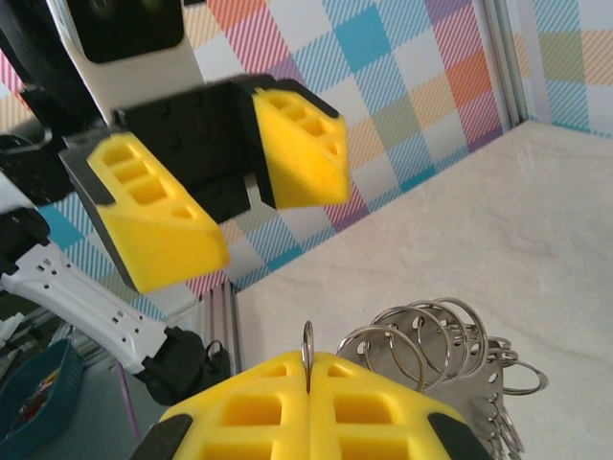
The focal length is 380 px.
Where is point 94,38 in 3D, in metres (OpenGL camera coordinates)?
(-0.082, 0.076, -0.147)

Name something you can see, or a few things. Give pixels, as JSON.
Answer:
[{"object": "teal bin", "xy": [38, 397]}]

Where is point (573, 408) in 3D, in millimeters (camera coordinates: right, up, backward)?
(256, -168, -353)

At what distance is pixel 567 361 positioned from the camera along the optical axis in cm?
38.6

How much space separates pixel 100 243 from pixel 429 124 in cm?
71.7

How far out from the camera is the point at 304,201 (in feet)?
0.560

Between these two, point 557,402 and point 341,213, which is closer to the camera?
point 557,402

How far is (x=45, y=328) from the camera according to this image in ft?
3.919

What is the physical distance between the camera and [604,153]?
1.933 ft

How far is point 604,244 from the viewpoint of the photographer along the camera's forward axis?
1.533 ft

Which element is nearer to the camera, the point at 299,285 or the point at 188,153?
the point at 188,153

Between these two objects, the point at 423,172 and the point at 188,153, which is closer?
the point at 188,153

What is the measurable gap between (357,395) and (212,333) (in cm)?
69.8

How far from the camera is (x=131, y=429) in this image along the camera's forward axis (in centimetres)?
61.7

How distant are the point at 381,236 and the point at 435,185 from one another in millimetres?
160

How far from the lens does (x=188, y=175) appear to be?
0.592 ft

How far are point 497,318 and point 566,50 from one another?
48.7 cm

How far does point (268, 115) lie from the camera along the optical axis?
0.163 metres
